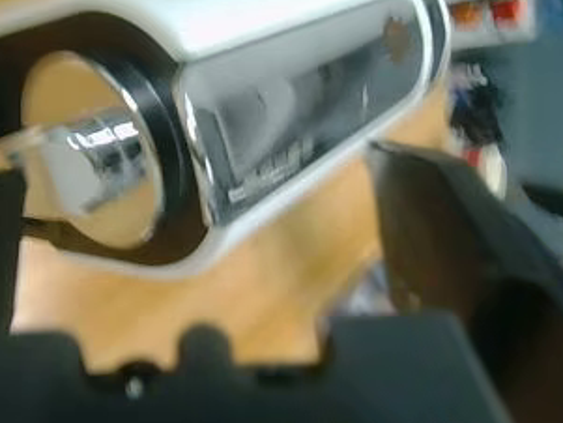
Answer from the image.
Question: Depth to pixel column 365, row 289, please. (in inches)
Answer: 29.2 inches

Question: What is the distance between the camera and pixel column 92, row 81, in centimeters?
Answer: 15.4 centimeters

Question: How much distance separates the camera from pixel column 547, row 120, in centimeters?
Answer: 265.3 centimeters

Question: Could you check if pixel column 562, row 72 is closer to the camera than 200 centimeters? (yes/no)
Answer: No

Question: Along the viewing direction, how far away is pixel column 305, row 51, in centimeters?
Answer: 20.4 centimeters

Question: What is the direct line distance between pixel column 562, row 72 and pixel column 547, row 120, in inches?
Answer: 8.3 inches

